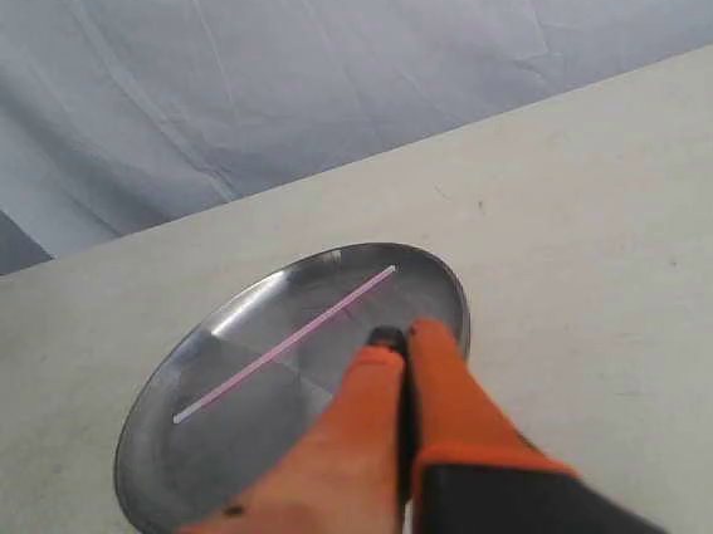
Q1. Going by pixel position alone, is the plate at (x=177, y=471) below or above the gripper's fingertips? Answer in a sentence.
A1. The plate at (x=177, y=471) appears below the gripper's fingertips in the frame.

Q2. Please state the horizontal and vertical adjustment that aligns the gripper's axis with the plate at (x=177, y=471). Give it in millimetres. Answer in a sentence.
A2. To center the plate at (x=177, y=471) on the tool axis, the gripper moves 143 millimetres left and 228 millimetres down.

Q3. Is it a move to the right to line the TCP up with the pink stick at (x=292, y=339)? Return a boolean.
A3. False

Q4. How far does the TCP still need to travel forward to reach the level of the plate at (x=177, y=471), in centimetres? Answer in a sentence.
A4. The forward distance from the fingertips along the gripper's axis to the plate at (x=177, y=471) is 22.0 centimetres.

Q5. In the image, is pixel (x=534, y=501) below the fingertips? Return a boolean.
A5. True.

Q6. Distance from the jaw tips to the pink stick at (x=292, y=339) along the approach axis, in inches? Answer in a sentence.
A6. Projected onto the approach axis, the distance from the fingertips to the pink stick at (x=292, y=339) comes to 12.1 inches.

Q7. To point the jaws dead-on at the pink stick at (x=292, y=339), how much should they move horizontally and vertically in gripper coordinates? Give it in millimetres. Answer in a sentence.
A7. The sideways and vertical offset from the gripper's axis to the pink stick at (x=292, y=339) is 81 millimetres left and 186 millimetres down.

